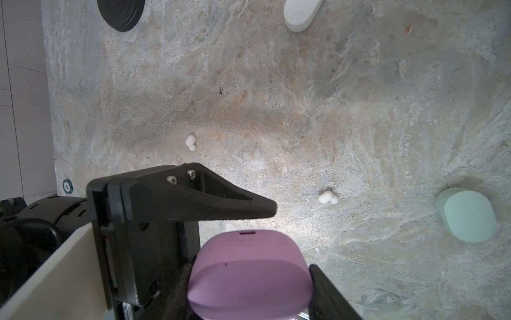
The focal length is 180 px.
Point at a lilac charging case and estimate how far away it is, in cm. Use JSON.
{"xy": [248, 265], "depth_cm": 7.7}
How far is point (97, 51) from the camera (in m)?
0.401
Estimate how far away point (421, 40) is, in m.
0.217
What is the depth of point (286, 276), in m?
0.078
